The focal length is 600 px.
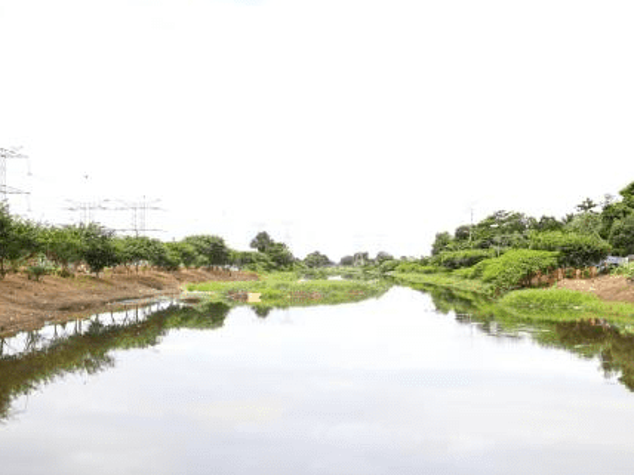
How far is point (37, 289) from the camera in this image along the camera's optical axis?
41.8m

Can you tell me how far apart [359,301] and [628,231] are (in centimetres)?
3009

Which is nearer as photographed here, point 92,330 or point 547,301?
point 92,330

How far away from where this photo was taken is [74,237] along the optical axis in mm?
48564

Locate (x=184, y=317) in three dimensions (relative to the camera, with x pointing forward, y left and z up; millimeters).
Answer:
(36557, 7961, -4900)

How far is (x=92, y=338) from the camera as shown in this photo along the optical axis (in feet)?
86.7

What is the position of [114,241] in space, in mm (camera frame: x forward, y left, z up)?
(61494, 20228, -553)

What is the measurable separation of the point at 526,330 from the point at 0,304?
90.9 ft

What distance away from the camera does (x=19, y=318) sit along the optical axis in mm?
31139

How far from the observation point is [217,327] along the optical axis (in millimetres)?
30812

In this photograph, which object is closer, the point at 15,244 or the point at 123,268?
the point at 15,244

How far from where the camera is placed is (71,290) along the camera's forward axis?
46409mm

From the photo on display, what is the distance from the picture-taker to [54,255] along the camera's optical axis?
1934 inches

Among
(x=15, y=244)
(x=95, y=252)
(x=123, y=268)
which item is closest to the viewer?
(x=15, y=244)

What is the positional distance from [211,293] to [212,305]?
1621cm

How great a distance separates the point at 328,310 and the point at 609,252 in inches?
1321

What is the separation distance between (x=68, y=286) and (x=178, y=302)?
8380 mm

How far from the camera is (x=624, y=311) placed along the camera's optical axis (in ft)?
119

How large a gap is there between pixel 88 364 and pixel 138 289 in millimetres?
39126

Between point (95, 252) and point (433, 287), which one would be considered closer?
point (95, 252)

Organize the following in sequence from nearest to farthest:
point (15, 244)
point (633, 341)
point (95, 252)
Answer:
point (633, 341)
point (15, 244)
point (95, 252)

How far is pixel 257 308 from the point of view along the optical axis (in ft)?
143

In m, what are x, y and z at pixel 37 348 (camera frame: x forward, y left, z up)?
(22.77, 10.35, -4.18)
